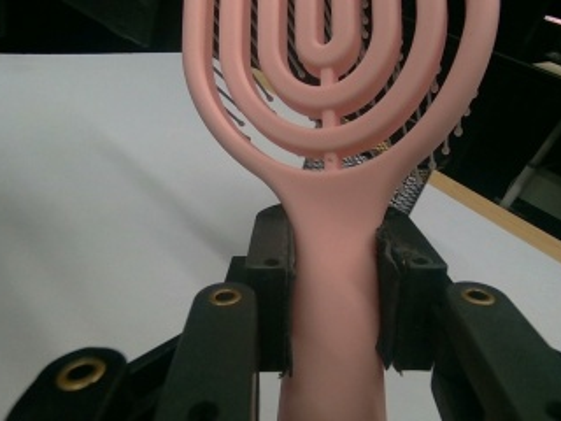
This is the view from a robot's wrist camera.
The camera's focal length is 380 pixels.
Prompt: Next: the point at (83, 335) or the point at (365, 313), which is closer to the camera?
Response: The point at (365, 313)

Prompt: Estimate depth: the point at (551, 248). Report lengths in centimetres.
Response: 40.9 centimetres

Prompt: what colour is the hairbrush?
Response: it's pink.

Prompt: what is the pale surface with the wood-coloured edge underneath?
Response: it's underneath the hairbrush and the gripper.

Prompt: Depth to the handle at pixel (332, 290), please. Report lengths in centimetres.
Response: 7.4 centimetres

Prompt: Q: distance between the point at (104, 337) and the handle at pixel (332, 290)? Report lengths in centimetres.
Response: 15.7 centimetres

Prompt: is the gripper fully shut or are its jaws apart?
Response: the jaws are apart, closed only as far as the handle between them.

